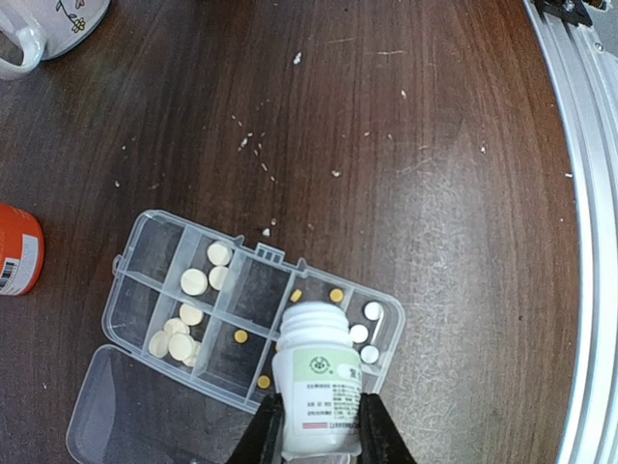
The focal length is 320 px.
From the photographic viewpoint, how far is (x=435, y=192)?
158 mm

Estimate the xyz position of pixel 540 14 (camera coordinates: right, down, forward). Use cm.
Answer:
(19.4, -19.9, 18.9)

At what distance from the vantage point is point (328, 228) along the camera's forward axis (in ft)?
0.502

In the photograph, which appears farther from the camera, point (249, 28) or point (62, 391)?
point (249, 28)

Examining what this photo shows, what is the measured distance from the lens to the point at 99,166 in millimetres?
155

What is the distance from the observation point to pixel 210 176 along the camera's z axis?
6.12 inches

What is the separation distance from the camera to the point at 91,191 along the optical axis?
15.3 cm

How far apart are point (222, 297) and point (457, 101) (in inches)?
6.57

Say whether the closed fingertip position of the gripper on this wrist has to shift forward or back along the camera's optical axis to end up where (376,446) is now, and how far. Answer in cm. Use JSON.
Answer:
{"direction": "back", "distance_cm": 2.7}

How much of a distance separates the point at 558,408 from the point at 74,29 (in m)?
0.407

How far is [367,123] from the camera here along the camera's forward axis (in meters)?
0.163

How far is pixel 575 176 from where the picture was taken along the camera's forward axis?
0.163 metres

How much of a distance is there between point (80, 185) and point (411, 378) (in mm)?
209

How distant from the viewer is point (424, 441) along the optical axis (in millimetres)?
137

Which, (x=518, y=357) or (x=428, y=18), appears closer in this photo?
(x=518, y=357)

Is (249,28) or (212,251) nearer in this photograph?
(212,251)

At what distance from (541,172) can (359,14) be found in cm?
15.3

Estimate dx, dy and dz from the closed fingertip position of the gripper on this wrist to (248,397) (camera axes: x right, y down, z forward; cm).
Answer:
(-3.1, 1.5, 3.5)

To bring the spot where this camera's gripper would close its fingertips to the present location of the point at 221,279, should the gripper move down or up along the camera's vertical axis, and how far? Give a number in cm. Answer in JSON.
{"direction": "up", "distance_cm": 3.6}

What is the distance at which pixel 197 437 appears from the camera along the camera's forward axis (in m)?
0.133

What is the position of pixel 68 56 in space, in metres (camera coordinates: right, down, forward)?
(-0.191, -0.141, 0.169)

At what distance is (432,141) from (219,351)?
15.1 centimetres

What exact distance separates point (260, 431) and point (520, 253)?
0.155 metres

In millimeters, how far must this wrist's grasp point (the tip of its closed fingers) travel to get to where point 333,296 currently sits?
59

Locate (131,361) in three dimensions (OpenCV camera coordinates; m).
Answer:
(-0.094, 0.060, 0.138)
